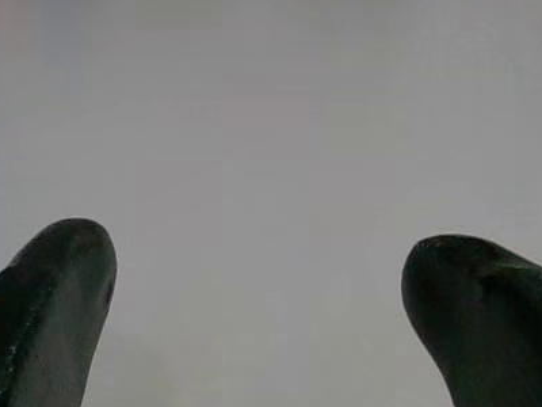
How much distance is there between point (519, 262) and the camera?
8.1 cm

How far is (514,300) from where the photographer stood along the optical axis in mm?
76

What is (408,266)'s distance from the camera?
0.108 meters

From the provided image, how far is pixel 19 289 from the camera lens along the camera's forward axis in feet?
0.226

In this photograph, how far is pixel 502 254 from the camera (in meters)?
0.085

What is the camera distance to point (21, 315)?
0.210 feet

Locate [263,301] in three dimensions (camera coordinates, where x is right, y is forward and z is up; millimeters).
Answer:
(-2, 159, -29)

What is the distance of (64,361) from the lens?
0.073m

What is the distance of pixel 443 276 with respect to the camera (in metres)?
0.087

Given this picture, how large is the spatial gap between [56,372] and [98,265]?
0.95 inches

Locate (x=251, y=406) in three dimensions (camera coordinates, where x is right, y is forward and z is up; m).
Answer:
(-0.005, 0.131, -0.049)

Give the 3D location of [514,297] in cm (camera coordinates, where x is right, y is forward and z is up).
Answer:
(3.2, 7.6, -1.3)

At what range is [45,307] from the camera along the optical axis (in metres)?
0.067
